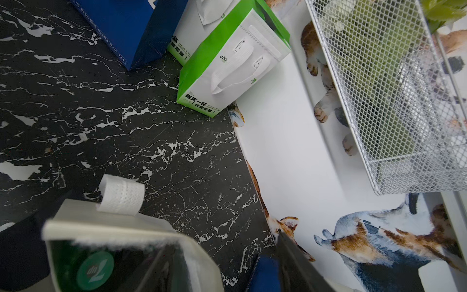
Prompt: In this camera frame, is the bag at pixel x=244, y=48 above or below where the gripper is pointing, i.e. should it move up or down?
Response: Up

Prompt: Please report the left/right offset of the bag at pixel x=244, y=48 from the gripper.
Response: Right 28 mm

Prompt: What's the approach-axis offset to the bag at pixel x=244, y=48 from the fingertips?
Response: 271 mm

